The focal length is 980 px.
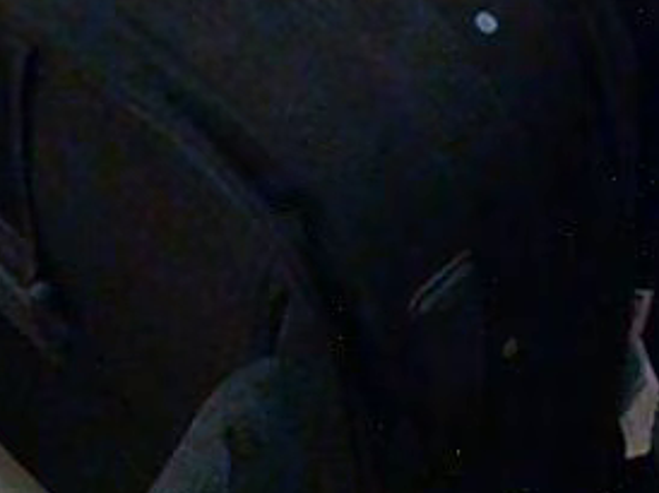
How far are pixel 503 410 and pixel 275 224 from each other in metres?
0.175

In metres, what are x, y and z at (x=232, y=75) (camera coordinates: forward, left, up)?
(0.340, 0.032, 0.057)

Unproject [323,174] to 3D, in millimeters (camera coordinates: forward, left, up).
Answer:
(323, 1, 23)

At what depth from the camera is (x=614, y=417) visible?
0.540 m

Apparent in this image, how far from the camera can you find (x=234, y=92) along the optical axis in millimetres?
335

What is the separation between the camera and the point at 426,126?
0.344m

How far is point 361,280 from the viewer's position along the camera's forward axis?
33.3 centimetres

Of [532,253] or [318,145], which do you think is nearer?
[318,145]

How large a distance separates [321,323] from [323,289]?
0.037ft

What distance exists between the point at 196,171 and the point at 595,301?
219mm

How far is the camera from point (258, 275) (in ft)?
1.069

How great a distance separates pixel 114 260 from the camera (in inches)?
15.28

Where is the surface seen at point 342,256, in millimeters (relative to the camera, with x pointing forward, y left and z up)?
(327, -5, -4)

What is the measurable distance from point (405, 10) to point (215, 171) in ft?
0.329

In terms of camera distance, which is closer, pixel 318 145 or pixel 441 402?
pixel 318 145

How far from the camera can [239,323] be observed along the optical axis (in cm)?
34.5

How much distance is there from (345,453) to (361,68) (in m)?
0.144

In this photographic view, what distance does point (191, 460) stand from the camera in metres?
0.078

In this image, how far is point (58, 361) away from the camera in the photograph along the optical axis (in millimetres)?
475

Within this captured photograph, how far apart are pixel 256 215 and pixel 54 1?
0.116 m
